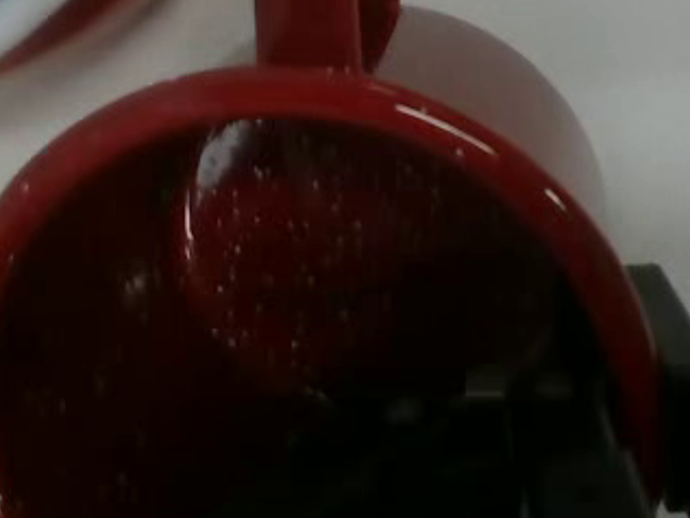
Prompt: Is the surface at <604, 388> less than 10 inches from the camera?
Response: Yes.

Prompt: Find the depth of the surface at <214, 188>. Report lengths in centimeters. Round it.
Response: The depth is 22 centimeters.

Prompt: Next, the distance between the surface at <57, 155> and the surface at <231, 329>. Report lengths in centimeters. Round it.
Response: The distance is about 7 centimeters.

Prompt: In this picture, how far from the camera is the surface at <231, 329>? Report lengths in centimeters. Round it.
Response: The camera is 23 centimeters from the surface at <231, 329>.

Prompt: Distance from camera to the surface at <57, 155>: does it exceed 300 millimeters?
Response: No.

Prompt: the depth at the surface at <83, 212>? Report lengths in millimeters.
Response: About 186 millimeters.

